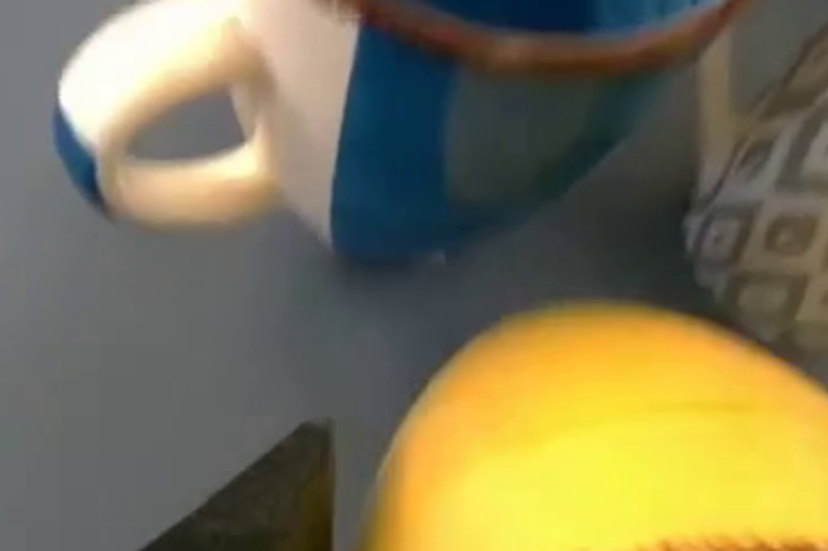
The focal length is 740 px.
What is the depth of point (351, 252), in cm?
17.1
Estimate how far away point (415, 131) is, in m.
0.107
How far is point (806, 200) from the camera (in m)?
0.152
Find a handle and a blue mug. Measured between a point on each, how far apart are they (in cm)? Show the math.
Handle: pixel (168, 53), depth ~ 10.7 cm
Blue mug: pixel (442, 42), depth ~ 9.0 cm
Gap across the image ~ 3.8 cm
Depth gap = 10.7 - 9.0 = 1.7 cm
Distance = sqrt(gap across the image**2 + depth gap**2) = sqrt(3.8**2 + 1.7**2) = 4.2 cm
